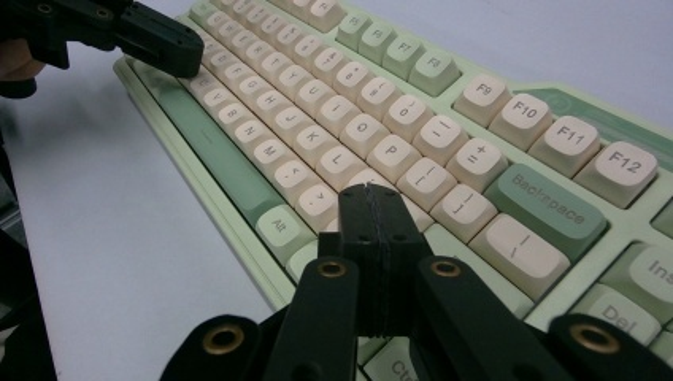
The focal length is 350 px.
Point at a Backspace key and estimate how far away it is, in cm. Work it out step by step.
Pixel: (548, 210)
Opposite edges: (530, 230), (561, 187)
Size in pixels = √((561 − 530)² + (230 − 187)²) = 53 px
Physical size ≈ 1.8 cm
Distance = focal length × physical size / size in pixels = 350 × 1.8 / 53 = 11.9 cm
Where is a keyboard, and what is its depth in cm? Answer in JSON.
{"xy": [572, 108], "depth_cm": 14.0}
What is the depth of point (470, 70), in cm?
16.4
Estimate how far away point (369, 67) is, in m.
0.180
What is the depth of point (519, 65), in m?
0.201
